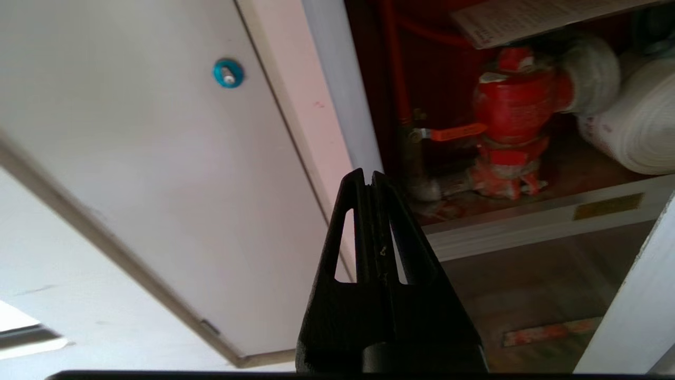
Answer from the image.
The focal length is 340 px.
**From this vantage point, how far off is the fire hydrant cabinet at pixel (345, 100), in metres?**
It's about 0.376 metres away.

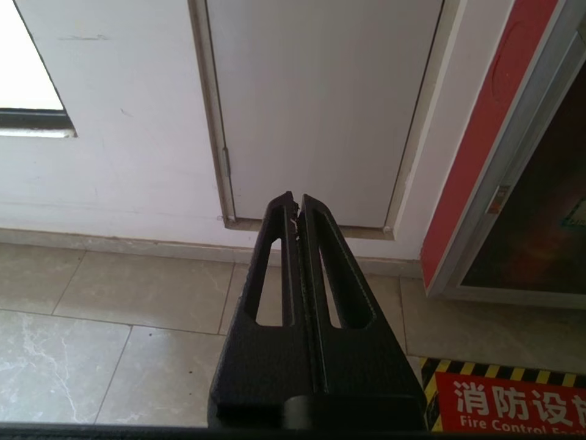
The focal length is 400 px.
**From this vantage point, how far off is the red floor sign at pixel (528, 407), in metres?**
It's about 1.150 metres away.

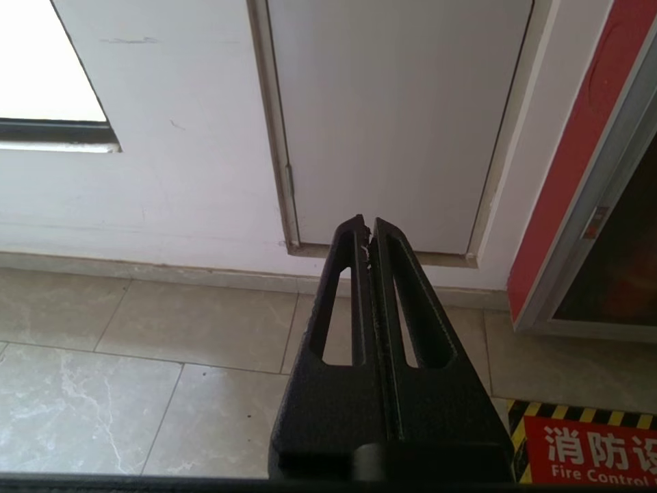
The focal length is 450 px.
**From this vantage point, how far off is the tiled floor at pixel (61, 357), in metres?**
It's about 1.366 metres away.

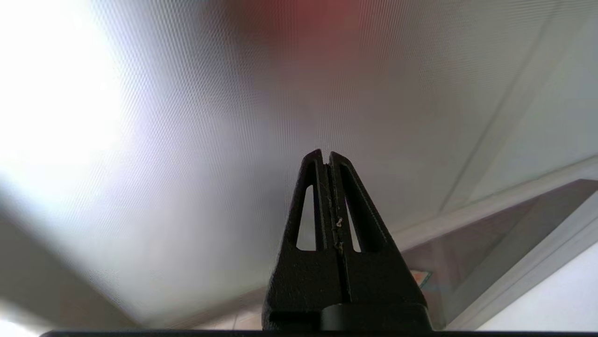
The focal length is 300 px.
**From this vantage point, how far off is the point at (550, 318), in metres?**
It's about 0.599 metres away.

